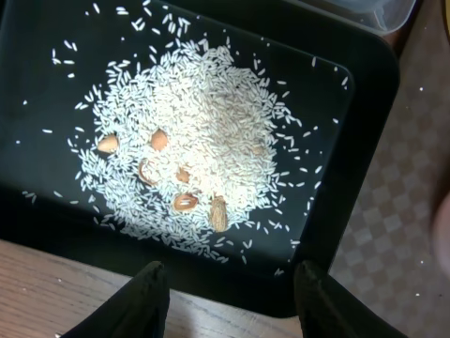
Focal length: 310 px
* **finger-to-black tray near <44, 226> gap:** 174 mm
